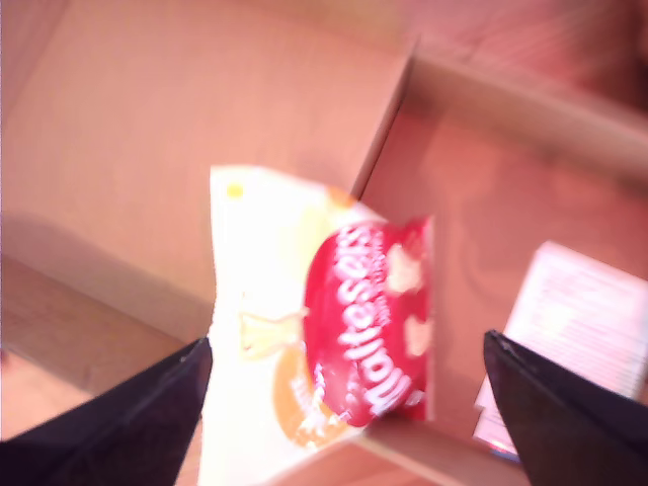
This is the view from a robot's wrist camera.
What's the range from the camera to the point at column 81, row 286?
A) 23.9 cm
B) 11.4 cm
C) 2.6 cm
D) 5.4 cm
A
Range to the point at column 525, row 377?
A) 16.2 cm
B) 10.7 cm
B
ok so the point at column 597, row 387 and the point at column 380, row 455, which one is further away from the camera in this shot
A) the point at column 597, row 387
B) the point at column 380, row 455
B
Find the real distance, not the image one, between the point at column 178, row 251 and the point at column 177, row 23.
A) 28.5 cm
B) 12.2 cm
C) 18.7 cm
B
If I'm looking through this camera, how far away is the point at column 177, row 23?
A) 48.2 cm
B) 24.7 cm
B
